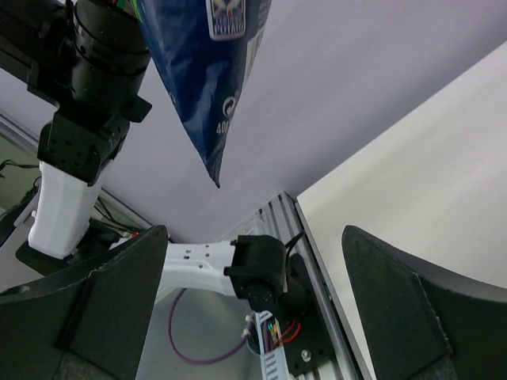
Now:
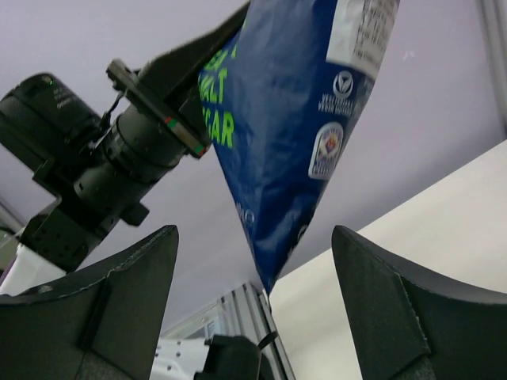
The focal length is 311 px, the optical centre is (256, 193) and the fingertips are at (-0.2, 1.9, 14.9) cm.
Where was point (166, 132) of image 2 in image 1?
[121, 15]
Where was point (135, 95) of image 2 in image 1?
out of view
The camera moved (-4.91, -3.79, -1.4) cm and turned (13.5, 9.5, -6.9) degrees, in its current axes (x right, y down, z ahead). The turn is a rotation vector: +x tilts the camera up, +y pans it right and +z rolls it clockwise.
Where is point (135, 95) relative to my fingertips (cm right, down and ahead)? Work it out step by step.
Match in image 1: out of view, so can't triangulate
Estimated depth ~ 19.1 cm
Right of the camera = (x - centre x) * depth / focal length = (135 - 256) * 19.1 / 311 = -7.4 cm
Down from the camera = (y - centre y) * depth / focal length = (95 - 193) * 19.1 / 311 = -6.0 cm
Offset = (right, down, depth) - fingertips = (-7.4, -6.0, 19.1) - (-0.2, 1.9, 14.9) = (-7.2, -7.9, 4.2) cm
If I closed now, would that point be between the fingertips? no
